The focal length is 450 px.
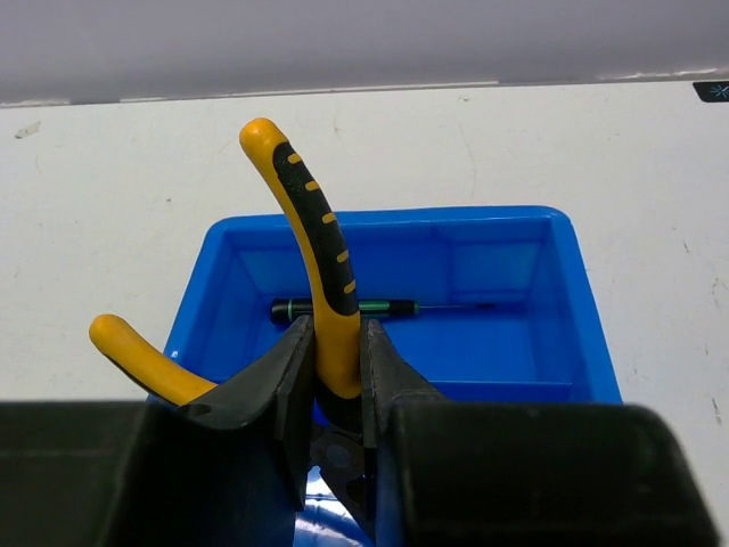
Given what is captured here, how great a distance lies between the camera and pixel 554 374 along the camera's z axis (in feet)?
0.758

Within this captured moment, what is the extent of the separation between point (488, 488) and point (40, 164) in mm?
586

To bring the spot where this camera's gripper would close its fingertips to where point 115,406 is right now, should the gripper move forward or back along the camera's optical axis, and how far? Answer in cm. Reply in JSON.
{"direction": "back", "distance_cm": 11.5}

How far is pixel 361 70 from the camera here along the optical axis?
0.510 m

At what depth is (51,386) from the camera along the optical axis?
0.306m

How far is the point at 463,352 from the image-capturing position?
0.279 meters

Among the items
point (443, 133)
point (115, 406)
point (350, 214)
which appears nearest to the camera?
point (115, 406)

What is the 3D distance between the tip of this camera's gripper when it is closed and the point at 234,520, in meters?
0.101

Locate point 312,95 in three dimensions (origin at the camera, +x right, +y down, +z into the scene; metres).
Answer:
(-0.047, -0.200, 0.488)

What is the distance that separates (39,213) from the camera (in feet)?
1.400

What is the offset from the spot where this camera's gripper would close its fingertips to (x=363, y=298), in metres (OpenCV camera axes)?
(0.011, -0.004, 0.142)

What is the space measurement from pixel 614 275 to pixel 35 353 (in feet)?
1.363

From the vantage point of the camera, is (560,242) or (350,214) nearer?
(560,242)

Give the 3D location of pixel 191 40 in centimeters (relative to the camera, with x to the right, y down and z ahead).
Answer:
(-18.8, -27.2, 50.7)

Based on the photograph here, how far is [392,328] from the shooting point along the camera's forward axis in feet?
0.971

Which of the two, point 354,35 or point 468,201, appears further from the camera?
point 354,35

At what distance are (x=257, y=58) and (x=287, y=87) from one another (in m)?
0.045

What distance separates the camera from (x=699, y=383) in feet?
0.825

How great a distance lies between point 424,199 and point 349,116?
145 millimetres

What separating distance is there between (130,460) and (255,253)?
23.7cm

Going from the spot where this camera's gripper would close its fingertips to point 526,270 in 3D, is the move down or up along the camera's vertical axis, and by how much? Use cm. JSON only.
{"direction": "up", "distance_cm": 2.1}

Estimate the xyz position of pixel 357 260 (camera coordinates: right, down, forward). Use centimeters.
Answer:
(0.1, -1.0, 26.4)

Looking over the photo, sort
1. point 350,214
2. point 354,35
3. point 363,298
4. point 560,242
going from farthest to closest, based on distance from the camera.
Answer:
1. point 354,35
2. point 363,298
3. point 350,214
4. point 560,242

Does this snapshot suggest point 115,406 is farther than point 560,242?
No

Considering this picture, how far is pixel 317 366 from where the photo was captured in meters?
0.100

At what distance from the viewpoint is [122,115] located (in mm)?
518

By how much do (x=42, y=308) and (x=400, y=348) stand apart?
0.286 meters
